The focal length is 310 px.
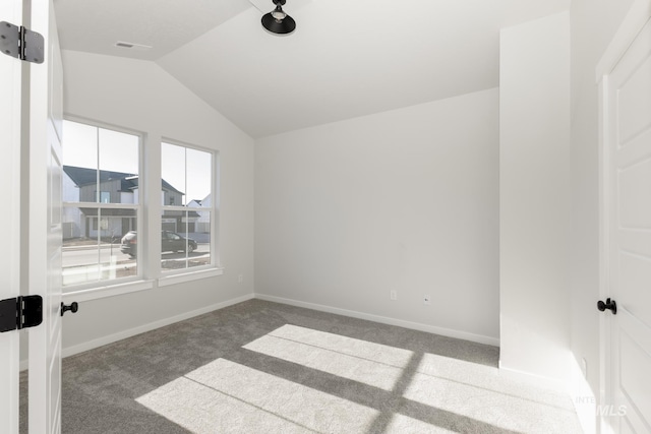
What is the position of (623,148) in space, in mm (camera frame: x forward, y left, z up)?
(1419, -1366, 313)

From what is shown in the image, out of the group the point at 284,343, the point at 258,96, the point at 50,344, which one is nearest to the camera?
the point at 50,344

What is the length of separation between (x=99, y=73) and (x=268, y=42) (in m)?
1.73

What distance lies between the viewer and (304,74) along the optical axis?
3.36m

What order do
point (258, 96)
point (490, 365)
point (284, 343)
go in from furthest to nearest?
point (258, 96), point (284, 343), point (490, 365)

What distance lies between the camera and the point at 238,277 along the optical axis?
4.65 m

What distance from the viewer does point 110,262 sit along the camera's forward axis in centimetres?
333

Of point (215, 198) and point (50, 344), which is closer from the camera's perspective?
point (50, 344)

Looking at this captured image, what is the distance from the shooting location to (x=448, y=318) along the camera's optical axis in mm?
3363

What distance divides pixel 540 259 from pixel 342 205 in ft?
7.45

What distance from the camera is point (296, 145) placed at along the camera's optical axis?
4469mm

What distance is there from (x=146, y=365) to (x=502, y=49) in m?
4.01

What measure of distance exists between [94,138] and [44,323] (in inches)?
114

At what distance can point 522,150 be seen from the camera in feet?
8.07

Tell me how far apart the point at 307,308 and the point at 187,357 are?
1817mm

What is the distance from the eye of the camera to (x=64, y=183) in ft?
9.78

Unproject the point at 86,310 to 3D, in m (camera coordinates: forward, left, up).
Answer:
(3.00, 2.31, -0.91)

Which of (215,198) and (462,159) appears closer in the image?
(462,159)

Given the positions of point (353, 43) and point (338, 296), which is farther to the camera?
point (338, 296)

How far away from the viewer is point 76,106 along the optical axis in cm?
294

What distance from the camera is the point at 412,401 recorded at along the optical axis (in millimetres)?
2191

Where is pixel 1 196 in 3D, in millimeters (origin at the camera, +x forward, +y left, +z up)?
(846, 886, 56)

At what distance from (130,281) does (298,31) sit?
317 cm
